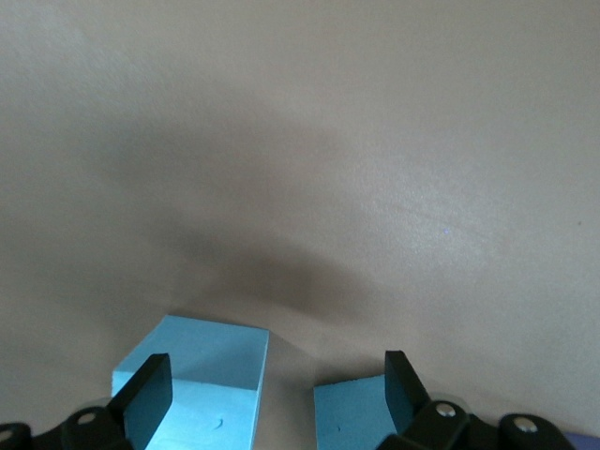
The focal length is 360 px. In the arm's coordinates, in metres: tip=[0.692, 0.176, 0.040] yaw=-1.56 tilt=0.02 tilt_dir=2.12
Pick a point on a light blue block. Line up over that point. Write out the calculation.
Light blue block: at (217, 358)
Going straight down, the gripper lands at: (284, 322)
Error right in the image ≈ -0.029 m
Error up in the image ≈ -0.003 m
Image right, in the arm's axes = (cos(yaw), sin(yaw)) = (cos(-1.56), sin(-1.56)) = (0.011, -1.000)
Image up, in the arm's axes = (-sin(yaw), cos(yaw)) = (1.000, 0.011)
Move = error right × image right + error up × image up = -0.029 × (0.011, -1.000) + (-0.003) × (1.000, 0.011) = (-0.003, 0.029) m
Target = tip + move = (0.692, 0.176) + (-0.003, 0.029) = (0.689, 0.205) m
Distance to move = √((-0.003)² + 0.029²) = 0.029 m
Lined up already (within 0.02 m)? 0.029 ≥ 0.02, so no
